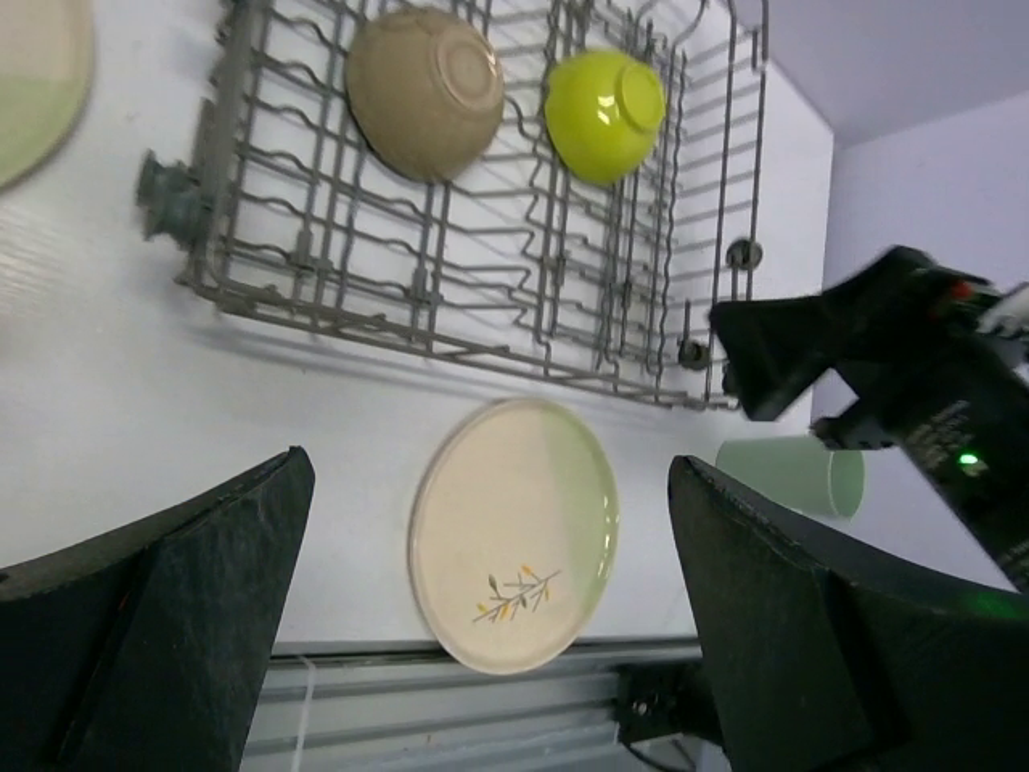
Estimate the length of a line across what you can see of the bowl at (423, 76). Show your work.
Physical size ≈ 9.9 cm
Edge pixels: (348, 94), (502, 94)
Apparent size = 502 - 348 = 154 px
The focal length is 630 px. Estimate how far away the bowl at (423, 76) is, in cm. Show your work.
Depth = focal length × physical size / apparent size = 630 × 9.9 / 154 = 40.5 cm
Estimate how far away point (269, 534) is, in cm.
12.6
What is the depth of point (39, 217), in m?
0.306
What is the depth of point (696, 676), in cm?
61.4
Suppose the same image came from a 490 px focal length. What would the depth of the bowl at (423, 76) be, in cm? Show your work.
Depth = focal length × physical size / apparent size = 490 × 9.9 / 154 = 31.5 cm
